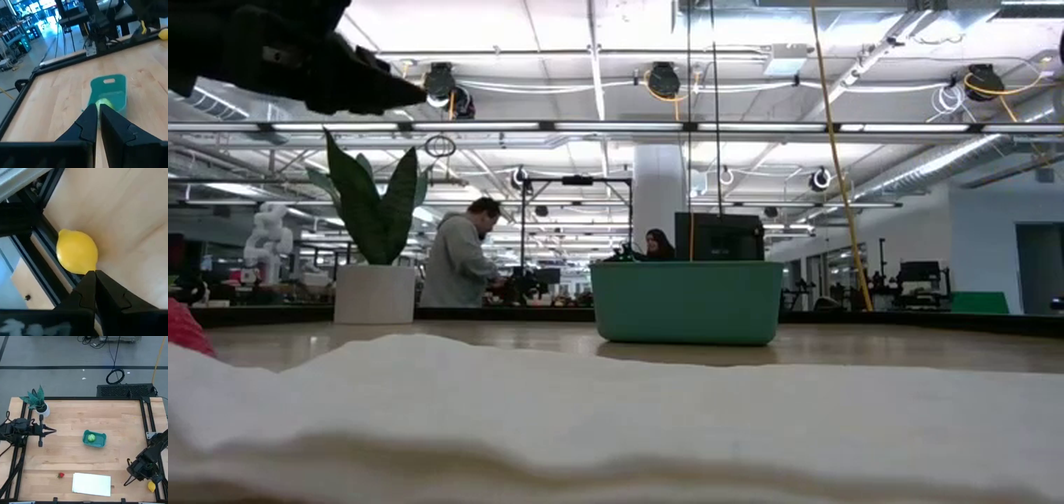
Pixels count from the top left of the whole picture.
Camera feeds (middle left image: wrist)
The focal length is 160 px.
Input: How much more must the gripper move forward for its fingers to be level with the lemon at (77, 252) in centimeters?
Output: Roughly 5.7 centimeters.
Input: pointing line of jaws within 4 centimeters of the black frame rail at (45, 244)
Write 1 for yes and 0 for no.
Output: 0
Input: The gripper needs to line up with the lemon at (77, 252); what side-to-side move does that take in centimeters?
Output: Left 1.3 centimeters.
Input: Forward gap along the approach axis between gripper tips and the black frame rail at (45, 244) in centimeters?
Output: Roughly 10.7 centimeters.
